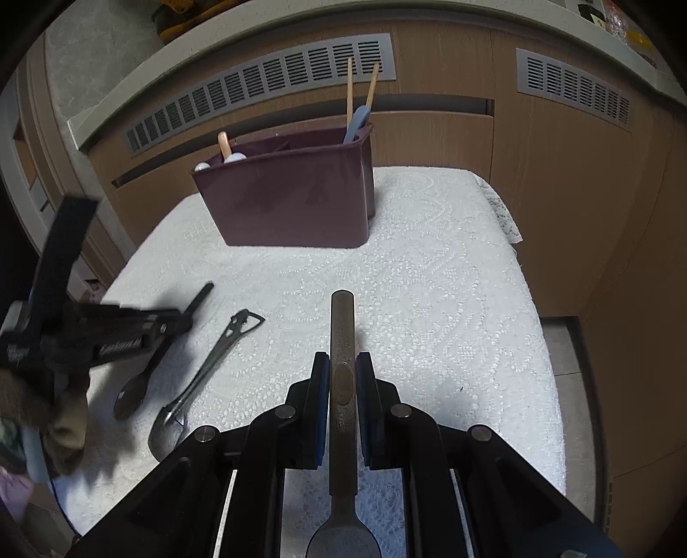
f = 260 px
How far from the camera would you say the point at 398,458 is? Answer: roughly 65 mm
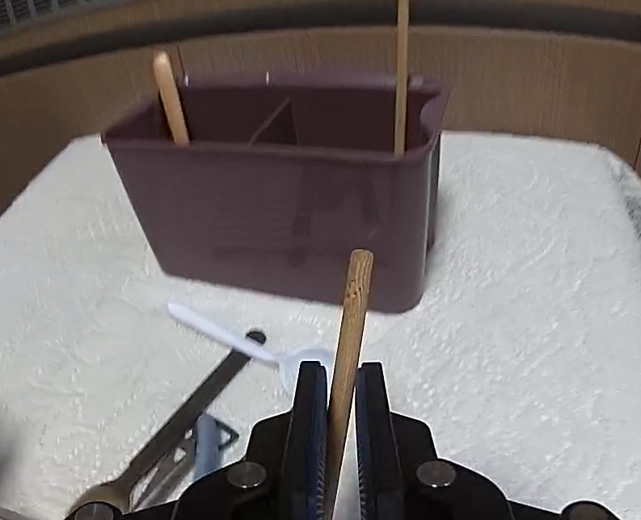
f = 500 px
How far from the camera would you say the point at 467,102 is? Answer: roughly 406 mm
